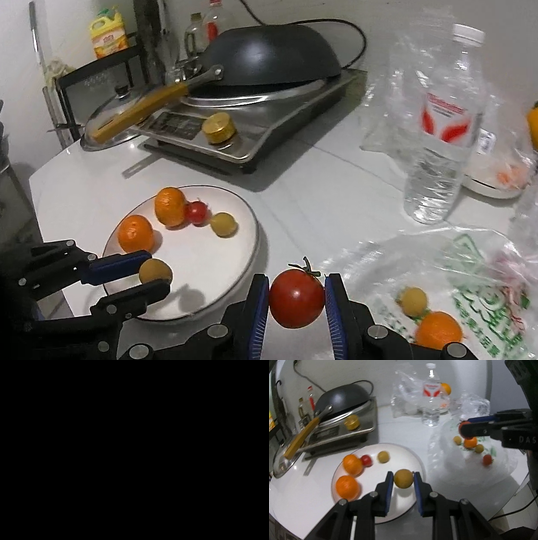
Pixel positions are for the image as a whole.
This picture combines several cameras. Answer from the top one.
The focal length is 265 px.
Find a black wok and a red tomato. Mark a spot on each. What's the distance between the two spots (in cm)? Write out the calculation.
Black wok: at (274, 55), depth ~ 39.0 cm
Red tomato: at (296, 298), depth ~ 11.1 cm
Difference across the image ~ 30.2 cm
Depth difference = 39.0 - 11.1 = 27.9 cm
Total distance = sqrt(difference across the image**2 + depth difference**2) = sqrt(30.2**2 + 27.9**2) = 41.1 cm
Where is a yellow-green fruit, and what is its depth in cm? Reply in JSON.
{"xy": [414, 301], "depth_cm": 20.2}
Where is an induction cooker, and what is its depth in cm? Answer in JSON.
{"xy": [257, 132], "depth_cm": 31.2}
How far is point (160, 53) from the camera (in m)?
0.806
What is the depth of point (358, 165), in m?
0.387
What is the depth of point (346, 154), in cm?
40.8
